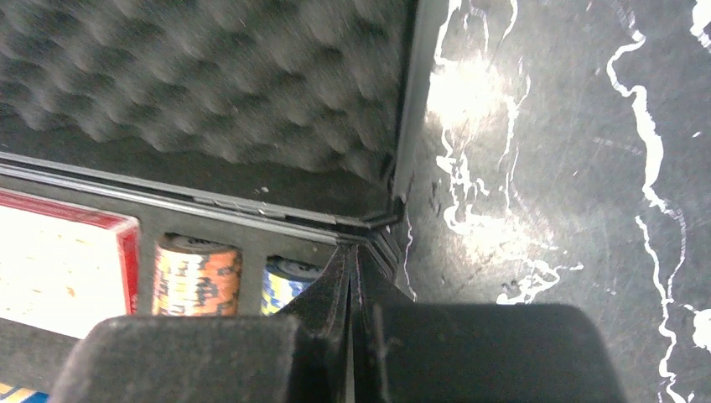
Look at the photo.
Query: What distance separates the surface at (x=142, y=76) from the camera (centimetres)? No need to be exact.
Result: Looks like 20 cm.
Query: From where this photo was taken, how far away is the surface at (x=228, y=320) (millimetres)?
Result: 33 mm from the camera.
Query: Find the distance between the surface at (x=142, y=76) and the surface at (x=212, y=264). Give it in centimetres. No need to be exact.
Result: About 11 cm.
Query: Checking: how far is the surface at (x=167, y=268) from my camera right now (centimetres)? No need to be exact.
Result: Looks like 17 cm.
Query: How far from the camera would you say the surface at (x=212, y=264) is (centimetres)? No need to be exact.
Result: The depth is 18 cm.
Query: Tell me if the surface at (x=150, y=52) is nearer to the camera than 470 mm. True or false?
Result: True.
